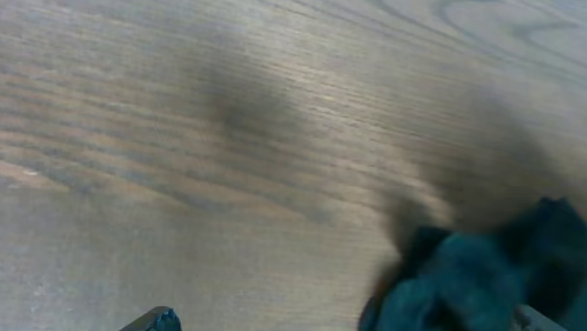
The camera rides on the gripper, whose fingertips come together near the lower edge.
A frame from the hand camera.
**How far into the scene is the cloth at x=433, y=330, counting from the camera?**
Roughly 33.7 centimeters

**How far left or right of the fingertips is the cloth at x=433, y=330?**
Right: 7.5 centimeters

**How much should the hand move up or down, in its own frame, to line up with the cloth at x=433, y=330?**
Down: 18.4 centimeters

